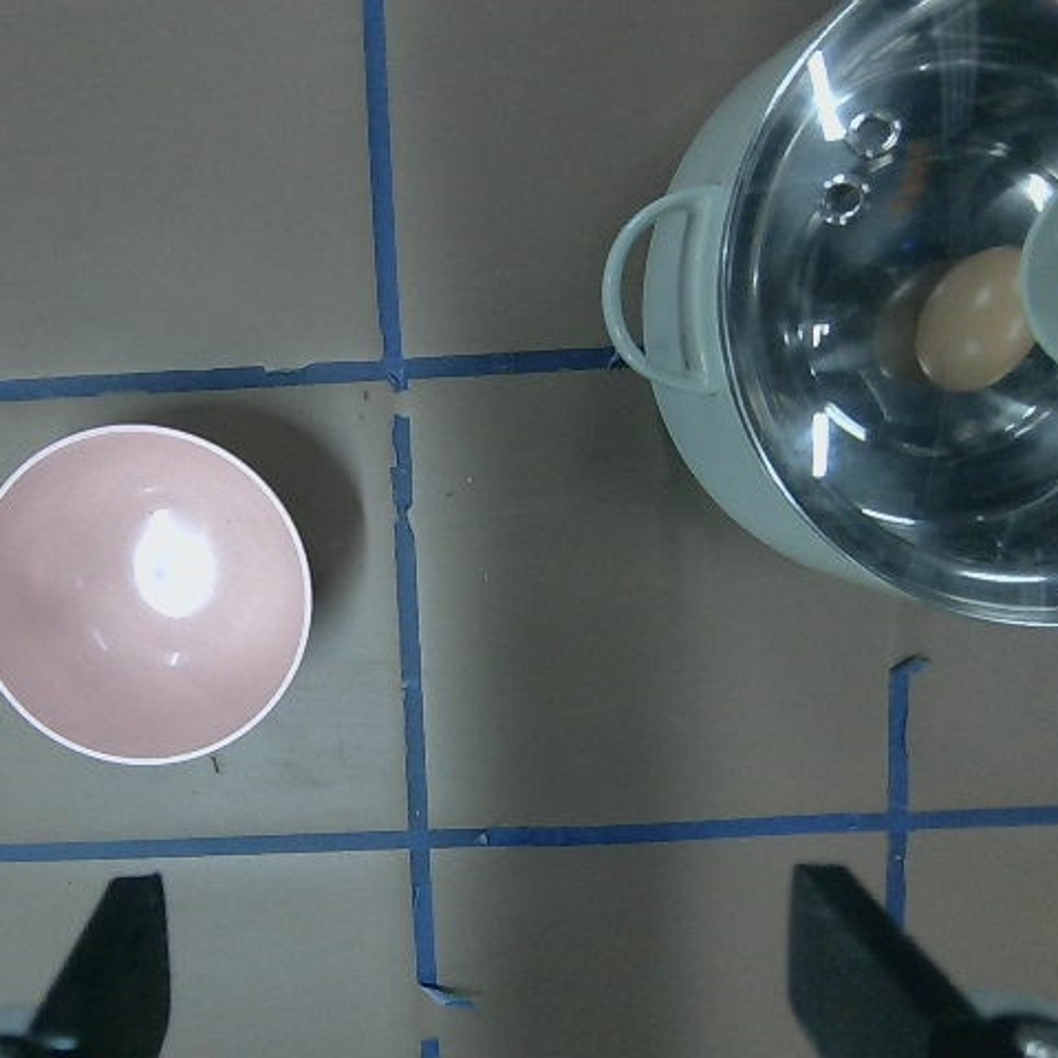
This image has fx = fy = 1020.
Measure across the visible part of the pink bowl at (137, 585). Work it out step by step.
True size ≈ 14.7 cm
Edges: (138, 426), (138, 763)
Apparent size = 763 − 426 = 337 px
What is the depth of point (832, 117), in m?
0.366
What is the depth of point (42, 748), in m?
0.526
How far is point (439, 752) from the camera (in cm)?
51.7
